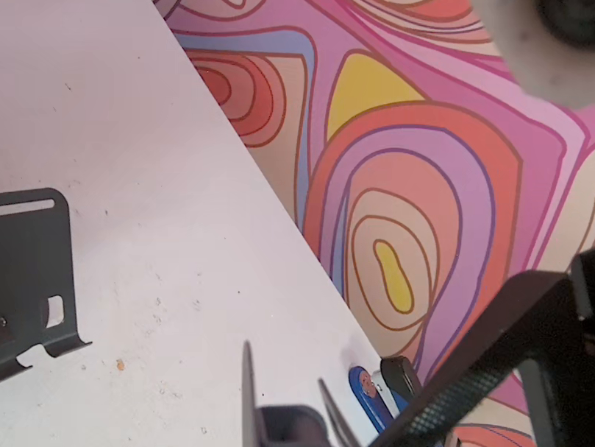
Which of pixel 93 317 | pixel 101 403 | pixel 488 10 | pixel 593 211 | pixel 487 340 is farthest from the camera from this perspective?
pixel 593 211

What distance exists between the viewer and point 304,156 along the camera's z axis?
0.636 metres

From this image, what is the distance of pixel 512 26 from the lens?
0.375 feet

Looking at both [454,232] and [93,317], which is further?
[454,232]

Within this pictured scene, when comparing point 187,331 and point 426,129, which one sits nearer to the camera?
point 187,331

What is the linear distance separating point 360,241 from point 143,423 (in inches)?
15.26

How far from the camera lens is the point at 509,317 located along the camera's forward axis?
0.472 feet

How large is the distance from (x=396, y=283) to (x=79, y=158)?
400mm

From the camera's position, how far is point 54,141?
369 millimetres

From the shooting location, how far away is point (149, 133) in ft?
1.527

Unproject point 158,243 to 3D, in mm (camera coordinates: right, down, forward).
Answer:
(-116, 17, 400)

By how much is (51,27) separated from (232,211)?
0.718 feet

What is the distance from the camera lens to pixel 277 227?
556 millimetres

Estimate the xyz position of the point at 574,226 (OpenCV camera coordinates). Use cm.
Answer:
(28.0, 0.7, 53.8)

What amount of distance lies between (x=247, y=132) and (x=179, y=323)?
0.340 metres

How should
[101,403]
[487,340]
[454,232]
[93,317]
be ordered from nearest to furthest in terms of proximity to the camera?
[487,340] < [101,403] < [93,317] < [454,232]

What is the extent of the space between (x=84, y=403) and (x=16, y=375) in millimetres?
43

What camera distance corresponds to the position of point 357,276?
64.7 cm

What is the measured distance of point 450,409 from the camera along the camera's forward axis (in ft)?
0.437

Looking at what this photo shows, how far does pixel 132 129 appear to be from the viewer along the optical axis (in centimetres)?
44.8

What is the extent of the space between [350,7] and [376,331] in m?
0.360

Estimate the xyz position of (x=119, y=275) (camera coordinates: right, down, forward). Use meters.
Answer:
(-0.132, 0.036, 0.351)
